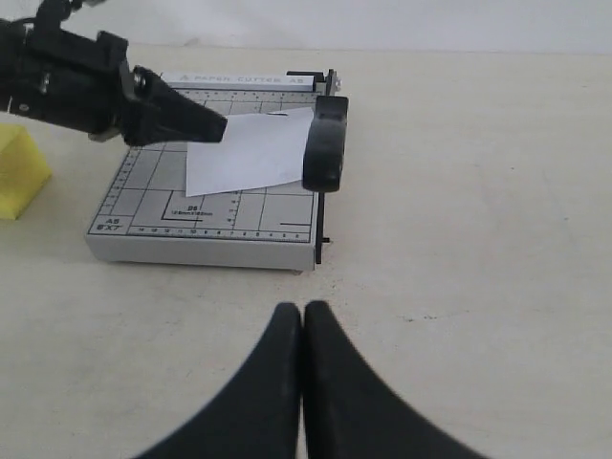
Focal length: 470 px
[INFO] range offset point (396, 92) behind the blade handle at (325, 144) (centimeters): 32.6
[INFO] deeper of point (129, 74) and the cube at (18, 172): cube at (18, 172)
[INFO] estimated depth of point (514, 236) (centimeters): 40.0
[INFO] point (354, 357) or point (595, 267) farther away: point (595, 267)
